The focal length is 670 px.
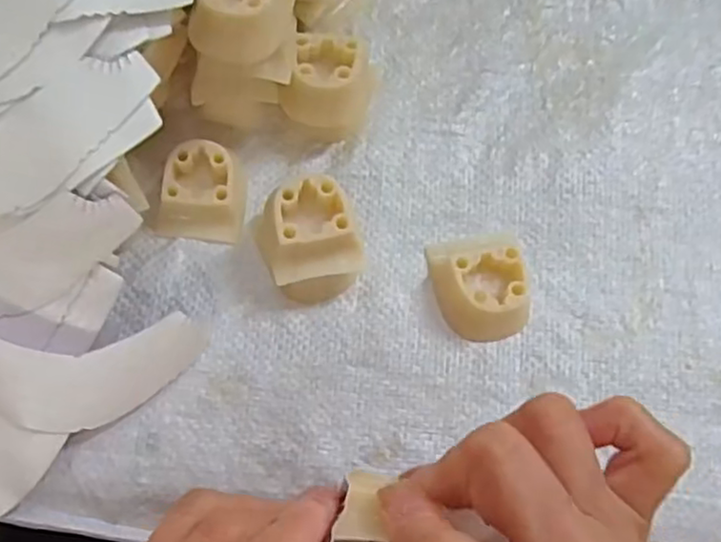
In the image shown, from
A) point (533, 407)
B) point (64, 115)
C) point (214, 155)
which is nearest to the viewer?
point (533, 407)

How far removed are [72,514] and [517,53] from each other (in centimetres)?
29.1

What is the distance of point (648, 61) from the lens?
0.346 metres

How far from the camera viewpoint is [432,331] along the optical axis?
28.9cm

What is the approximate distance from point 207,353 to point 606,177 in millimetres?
195

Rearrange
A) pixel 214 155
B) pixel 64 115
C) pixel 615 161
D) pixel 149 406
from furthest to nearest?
pixel 615 161
pixel 214 155
pixel 149 406
pixel 64 115

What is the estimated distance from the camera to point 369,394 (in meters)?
0.275

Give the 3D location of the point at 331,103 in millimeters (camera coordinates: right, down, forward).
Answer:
(-14, -70, 294)

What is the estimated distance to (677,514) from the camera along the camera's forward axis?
0.273 meters

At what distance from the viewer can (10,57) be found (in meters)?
0.228

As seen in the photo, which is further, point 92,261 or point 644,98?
point 644,98

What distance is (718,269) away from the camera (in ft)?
1.027

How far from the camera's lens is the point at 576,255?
0.309 metres

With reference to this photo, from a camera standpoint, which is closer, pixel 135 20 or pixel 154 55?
pixel 135 20

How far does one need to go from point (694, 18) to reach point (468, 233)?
160mm

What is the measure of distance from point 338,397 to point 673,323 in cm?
14.7

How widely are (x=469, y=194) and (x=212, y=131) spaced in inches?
4.77

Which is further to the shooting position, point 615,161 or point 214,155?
point 615,161

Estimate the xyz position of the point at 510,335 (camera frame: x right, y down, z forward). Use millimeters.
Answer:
(62, 29, 292)

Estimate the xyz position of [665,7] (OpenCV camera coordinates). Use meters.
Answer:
(0.145, -0.125, 0.360)

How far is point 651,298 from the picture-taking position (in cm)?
30.6

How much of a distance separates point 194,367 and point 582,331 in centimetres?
16.6

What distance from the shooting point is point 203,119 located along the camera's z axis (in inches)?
12.16
